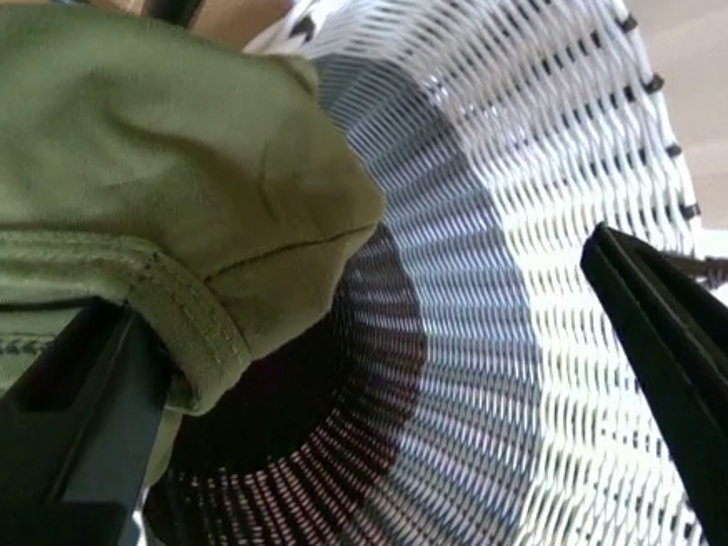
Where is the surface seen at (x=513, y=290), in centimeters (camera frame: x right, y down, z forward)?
(12.4, 1.5, 44.6)

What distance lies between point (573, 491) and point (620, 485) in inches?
1.58

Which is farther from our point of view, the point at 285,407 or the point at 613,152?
the point at 285,407

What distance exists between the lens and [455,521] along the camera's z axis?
473 millimetres

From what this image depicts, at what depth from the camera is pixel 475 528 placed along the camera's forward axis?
0.46 m

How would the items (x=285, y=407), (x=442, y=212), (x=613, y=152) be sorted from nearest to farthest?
(x=613, y=152), (x=442, y=212), (x=285, y=407)

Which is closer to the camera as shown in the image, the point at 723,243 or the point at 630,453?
the point at 630,453

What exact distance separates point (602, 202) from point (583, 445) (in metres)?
0.18

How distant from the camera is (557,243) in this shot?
39.5cm

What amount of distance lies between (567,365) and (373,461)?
0.860 feet

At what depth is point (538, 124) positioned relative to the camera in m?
0.37

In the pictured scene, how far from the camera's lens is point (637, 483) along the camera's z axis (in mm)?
358

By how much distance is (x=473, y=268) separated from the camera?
0.48 m

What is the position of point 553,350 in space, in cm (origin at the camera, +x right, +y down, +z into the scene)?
(14.8, 6.1, 42.2)

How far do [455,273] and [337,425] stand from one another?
26.5 centimetres

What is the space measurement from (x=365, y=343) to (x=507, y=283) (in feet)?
0.81

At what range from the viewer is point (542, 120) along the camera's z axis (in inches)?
14.57

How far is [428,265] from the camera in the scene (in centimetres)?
53.5

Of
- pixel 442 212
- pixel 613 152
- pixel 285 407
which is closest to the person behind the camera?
pixel 613 152

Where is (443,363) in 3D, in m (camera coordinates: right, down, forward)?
(0.082, 0.093, 0.551)

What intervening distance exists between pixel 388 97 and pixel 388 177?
8.8 centimetres

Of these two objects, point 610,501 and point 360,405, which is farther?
point 360,405

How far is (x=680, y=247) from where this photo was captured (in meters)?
0.31
